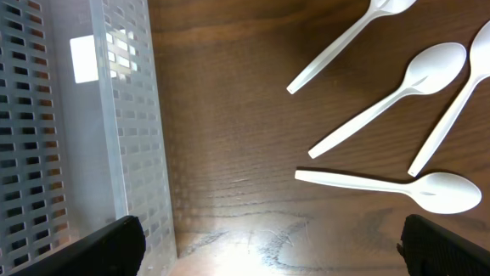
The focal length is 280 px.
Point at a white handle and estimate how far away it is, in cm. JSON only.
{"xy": [436, 137], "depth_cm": 24.7}
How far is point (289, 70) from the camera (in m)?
0.26
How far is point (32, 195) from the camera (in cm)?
24.0
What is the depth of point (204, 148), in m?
0.27
